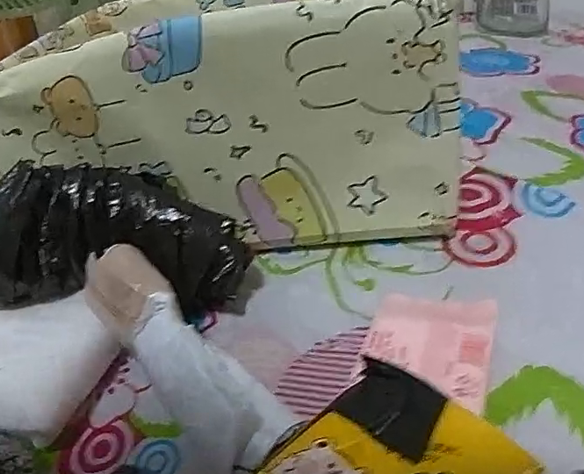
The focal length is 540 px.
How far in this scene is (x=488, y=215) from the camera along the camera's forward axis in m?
0.222

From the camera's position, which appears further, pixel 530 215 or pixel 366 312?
pixel 530 215

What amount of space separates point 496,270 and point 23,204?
0.567 feet

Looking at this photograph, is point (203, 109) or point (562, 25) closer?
point (203, 109)

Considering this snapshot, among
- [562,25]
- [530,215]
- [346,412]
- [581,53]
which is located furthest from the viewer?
[562,25]

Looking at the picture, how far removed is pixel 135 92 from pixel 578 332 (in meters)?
0.171

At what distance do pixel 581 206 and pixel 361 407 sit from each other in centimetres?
16.5

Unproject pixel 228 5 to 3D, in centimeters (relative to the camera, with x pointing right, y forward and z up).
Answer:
(-4.0, 30.1, 13.8)

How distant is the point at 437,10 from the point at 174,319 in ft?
0.412

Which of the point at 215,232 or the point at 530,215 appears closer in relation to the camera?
the point at 215,232

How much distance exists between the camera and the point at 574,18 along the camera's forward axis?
556mm

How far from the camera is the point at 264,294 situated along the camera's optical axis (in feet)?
0.660

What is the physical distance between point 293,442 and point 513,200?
168mm

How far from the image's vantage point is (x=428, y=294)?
0.601 ft

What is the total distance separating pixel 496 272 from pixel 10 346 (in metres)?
0.175

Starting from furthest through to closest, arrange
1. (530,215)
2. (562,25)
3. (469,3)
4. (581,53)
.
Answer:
(469,3) → (562,25) → (581,53) → (530,215)

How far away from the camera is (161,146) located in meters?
0.194

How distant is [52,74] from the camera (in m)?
0.177

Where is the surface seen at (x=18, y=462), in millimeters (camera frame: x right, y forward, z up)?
(-76, 124, -57)

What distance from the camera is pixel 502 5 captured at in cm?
47.1

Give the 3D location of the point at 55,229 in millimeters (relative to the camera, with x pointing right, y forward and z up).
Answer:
(-84, 181, 5)

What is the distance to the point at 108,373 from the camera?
0.591 feet

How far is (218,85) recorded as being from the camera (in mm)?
180
